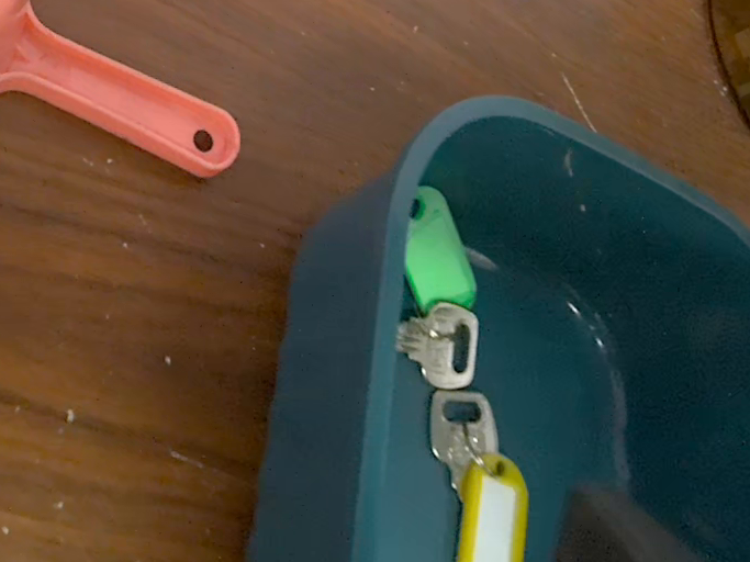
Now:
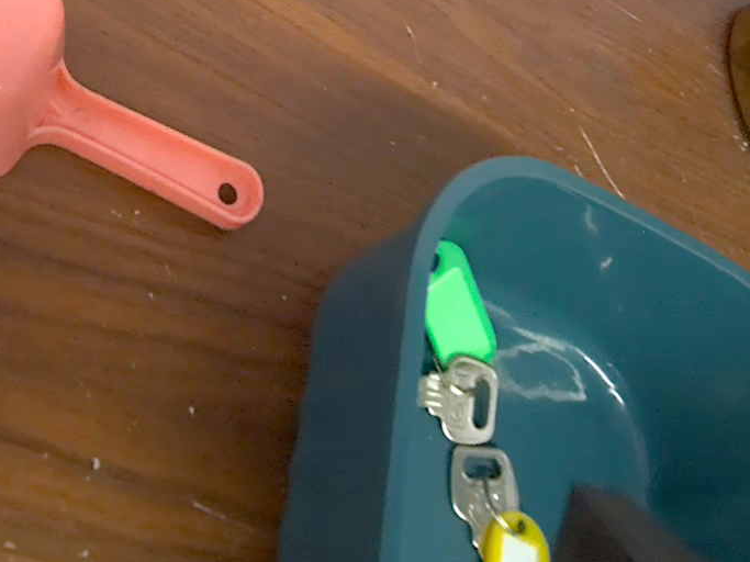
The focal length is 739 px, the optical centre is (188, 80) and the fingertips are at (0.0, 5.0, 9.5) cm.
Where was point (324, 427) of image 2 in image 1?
[303, 376]
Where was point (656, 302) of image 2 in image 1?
[636, 246]
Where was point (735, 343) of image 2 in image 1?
[715, 286]
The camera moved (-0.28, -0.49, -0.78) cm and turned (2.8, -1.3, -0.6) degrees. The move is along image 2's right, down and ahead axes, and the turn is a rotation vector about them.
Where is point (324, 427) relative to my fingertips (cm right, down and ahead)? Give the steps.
Match in image 1: (303, 376)
Lens distortion: small, but non-square pixels can throw off triangulation
Depth by eye: about 18.5 cm
Right of the camera: about 3.4 cm
Down from the camera: about 8.1 cm
Offset = (right, down, depth) - fingertips = (3.4, 8.1, 18.5) - (0.0, 5.0, 9.5) = (3.4, 3.1, 9.0) cm
Would closing now pinch that exact spot? no
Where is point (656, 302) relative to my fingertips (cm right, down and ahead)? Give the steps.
Match in image 1: (636, 246)
Lens distortion: small, but non-square pixels can throw off triangulation
Depth by eye: about 24.1 cm
Right of the camera: about 15.2 cm
Down from the camera: about 6.7 cm
Offset = (right, down, depth) - fingertips = (15.2, 6.7, 24.1) - (0.0, 5.0, 9.5) = (15.2, 1.7, 14.6) cm
Would closing now pinch that exact spot? no
